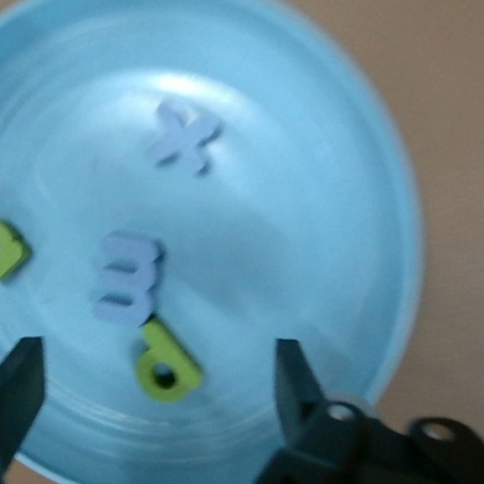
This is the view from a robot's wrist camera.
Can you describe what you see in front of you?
I'm looking down at a round dish on a plain tabletop, with a few small letter-shaped pieces scattered on it. Dark gripper fingers reach in from the bottom of the view, and the picture is a little blurry.

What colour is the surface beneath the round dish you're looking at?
Brownish tan

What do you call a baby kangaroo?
A joey

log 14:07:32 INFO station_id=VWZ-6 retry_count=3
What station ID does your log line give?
The station ID in the log line is VWZ-6.

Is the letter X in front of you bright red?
No, the X is a light purplish-blue.

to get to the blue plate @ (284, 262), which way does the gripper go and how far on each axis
1.8 inches to the right, 1.3 inches up, 0.8 inches forward

